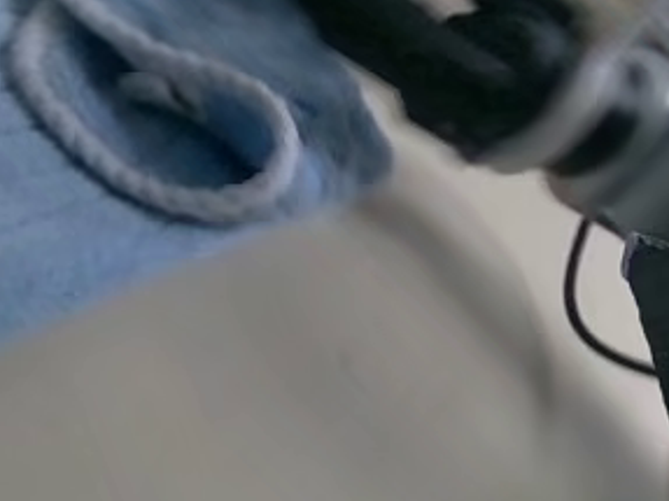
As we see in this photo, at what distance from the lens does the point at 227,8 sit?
305 millimetres

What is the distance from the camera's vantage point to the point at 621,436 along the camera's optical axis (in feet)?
1.237

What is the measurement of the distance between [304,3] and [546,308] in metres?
0.187

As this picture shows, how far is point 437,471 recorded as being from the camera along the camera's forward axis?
10.39 inches

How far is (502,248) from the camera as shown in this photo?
16.18 inches

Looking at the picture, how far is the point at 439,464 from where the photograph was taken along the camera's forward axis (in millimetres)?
268

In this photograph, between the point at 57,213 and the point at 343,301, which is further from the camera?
the point at 343,301

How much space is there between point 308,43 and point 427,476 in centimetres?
15.6

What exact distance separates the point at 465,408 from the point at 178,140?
0.128m

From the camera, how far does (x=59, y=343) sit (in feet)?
0.609

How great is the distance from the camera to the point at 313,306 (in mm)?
270

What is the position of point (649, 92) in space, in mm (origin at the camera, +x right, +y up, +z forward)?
(101, 52, 308)

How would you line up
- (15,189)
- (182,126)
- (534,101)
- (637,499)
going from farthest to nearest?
(637,499), (534,101), (182,126), (15,189)

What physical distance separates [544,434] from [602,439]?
4.4 cm

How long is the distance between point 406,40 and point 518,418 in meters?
0.134

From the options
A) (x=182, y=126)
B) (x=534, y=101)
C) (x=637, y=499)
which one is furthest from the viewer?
(x=637, y=499)

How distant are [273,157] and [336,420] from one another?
70 millimetres

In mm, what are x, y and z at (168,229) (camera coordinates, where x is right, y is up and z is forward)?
(-41, 5, 224)

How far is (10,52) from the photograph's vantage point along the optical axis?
8.55 inches

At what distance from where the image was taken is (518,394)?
334 millimetres

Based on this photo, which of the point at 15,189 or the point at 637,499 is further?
the point at 637,499

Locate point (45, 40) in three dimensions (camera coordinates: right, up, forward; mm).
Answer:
(-74, 53, 224)

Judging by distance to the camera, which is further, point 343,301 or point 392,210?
point 392,210
